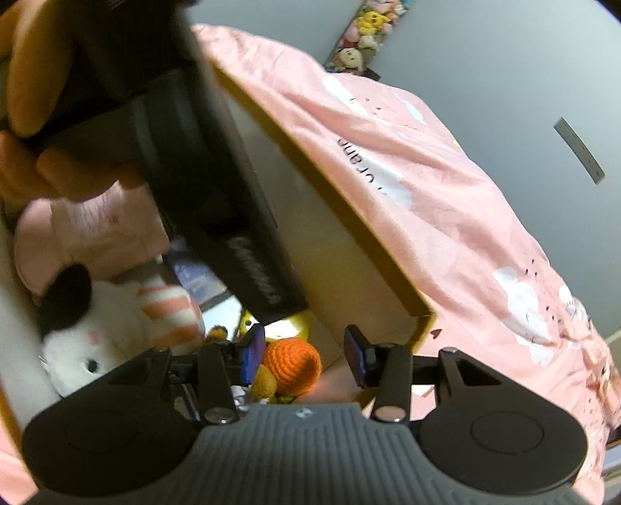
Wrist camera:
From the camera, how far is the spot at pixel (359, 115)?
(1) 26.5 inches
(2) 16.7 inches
2

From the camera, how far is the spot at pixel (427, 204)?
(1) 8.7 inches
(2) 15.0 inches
2

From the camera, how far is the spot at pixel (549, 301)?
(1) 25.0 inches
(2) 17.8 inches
2

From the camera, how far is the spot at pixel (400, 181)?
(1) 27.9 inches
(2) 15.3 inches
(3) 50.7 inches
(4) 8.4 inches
2

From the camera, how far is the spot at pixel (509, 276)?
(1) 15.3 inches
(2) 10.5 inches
1

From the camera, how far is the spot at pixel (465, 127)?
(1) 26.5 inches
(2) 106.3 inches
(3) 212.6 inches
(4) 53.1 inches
4

